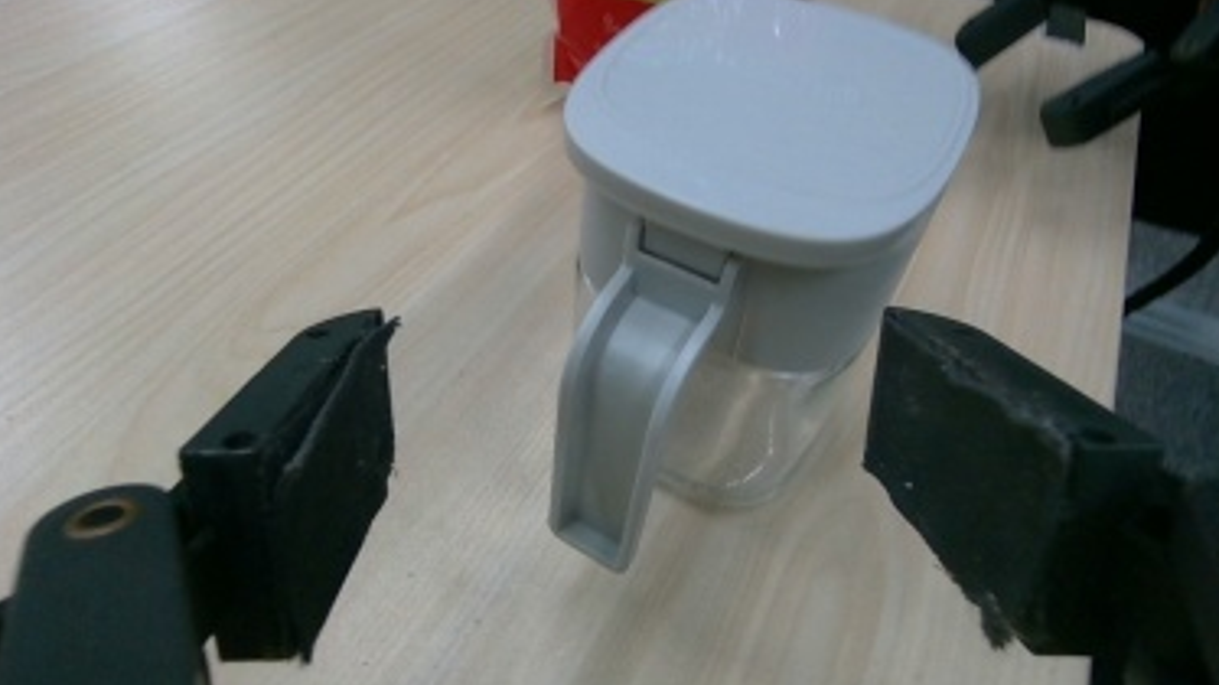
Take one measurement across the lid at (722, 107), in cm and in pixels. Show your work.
True size ≈ 7.3 cm
Edges: (590, 63), (945, 181)
Apparent size = √((945 − 590)² + (181 − 63)²) = 374 px
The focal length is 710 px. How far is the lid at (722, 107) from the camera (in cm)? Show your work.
Distance = focal length × true size ÷ apparent size = 710 × 7.3 ÷ 374 = 13.9 cm
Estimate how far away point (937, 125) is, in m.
0.140
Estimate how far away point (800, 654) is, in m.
0.180
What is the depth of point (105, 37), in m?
0.377
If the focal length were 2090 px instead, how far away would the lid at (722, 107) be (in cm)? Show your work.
Distance = focal length × true size ÷ apparent size = 2090 × 7.3 ÷ 374 = 40.8 cm
